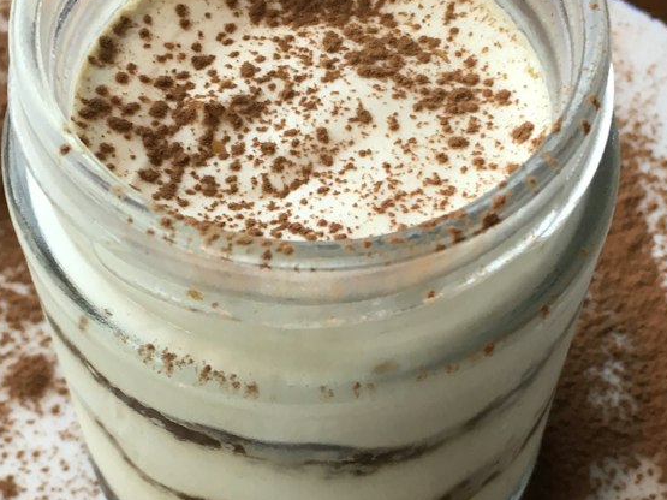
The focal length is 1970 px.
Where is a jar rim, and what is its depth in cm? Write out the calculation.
Pixel: (351, 249)
Endpoints: (10, 23), (611, 95)
Size in the image = sqrt((611 - 10)**2 + (95 - 23)**2) = 605 px
Physical size ~ 6.8 cm
Distance = focal length * physical size / size in the image = 1970 * 6.8 / 605 = 22.1 cm
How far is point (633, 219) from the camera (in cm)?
29.3
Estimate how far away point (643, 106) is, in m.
0.299
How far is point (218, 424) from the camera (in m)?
0.228
